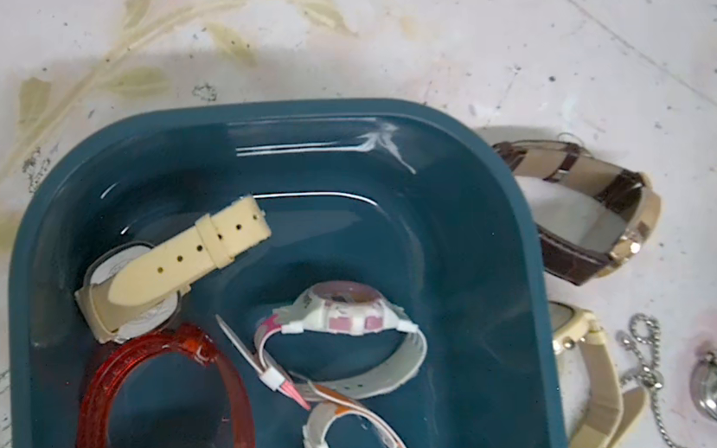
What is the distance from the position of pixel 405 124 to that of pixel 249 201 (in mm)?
56

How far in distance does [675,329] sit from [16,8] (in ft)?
1.03

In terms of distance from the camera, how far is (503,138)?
275mm

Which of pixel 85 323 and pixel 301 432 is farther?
pixel 301 432

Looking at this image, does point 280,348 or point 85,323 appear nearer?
point 85,323

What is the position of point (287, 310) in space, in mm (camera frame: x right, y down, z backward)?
(-29, 31, -222)

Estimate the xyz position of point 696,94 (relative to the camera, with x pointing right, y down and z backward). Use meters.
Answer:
(0.152, -0.056, -0.305)

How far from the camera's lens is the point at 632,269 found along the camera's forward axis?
0.29 m

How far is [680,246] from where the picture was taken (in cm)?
29.4

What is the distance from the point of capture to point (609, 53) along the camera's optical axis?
0.968 feet

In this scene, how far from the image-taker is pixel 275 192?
0.783ft

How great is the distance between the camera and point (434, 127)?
0.20 metres

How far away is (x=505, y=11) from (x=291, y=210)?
5.23 inches

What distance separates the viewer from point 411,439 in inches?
9.59

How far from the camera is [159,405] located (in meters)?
0.22

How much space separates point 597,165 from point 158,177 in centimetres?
18.2

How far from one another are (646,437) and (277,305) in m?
0.17

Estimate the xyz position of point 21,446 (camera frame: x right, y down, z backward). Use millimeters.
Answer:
(-94, 58, -147)

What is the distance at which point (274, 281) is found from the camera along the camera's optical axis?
0.772ft
